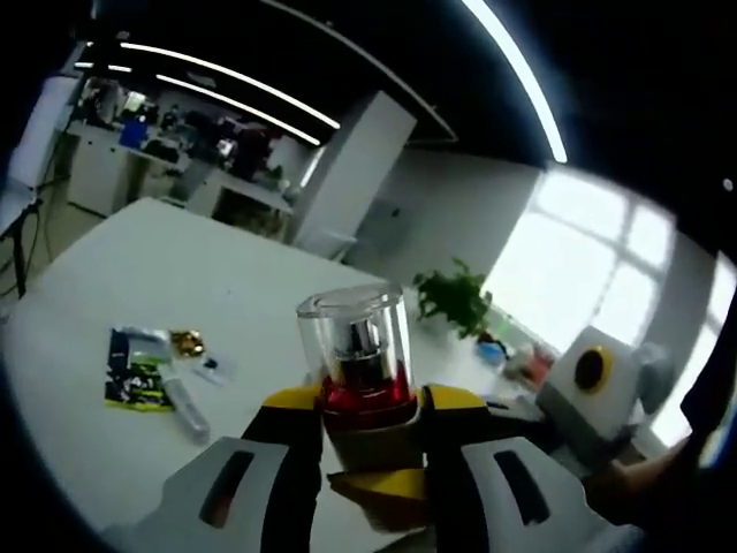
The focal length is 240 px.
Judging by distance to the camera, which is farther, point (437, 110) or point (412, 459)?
point (437, 110)

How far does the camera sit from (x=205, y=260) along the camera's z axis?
0.59 metres

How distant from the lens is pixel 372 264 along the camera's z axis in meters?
3.68

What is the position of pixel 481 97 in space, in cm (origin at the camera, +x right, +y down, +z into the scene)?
(122.6, -203.1, 204.8)

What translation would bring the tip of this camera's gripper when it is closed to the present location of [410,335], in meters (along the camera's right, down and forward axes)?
(0.141, 0.180, 0.788)

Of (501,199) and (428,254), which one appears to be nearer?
(501,199)

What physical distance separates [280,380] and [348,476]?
1.214ft

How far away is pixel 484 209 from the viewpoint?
2.62m

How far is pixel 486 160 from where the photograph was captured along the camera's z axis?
2.71 m

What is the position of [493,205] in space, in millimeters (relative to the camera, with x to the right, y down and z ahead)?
(1386, -813, 2537)

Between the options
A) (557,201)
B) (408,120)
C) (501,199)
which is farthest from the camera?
(408,120)

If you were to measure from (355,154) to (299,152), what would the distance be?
8.086 feet

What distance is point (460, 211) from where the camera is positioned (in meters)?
2.85

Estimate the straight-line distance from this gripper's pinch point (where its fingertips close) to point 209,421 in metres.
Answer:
0.29

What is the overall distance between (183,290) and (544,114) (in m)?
2.45

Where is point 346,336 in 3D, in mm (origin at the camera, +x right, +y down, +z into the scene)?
(-9, 19, 74)

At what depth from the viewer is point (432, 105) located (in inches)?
97.68

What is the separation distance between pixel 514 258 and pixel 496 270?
228 millimetres

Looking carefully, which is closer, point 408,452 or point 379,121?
point 408,452

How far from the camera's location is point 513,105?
1.86 meters

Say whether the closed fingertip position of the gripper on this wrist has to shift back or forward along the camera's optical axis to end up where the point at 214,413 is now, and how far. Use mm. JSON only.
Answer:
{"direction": "forward", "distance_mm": 125}

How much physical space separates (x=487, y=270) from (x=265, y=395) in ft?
8.31

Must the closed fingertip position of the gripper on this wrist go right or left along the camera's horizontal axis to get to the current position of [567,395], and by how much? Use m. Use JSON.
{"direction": "right", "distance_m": 0.118}

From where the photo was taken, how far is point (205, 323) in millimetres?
398

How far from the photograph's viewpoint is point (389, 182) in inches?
152.46

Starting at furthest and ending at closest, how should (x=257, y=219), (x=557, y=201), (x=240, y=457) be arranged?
(x=257, y=219) > (x=557, y=201) > (x=240, y=457)

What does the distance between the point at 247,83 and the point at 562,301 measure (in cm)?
613.2
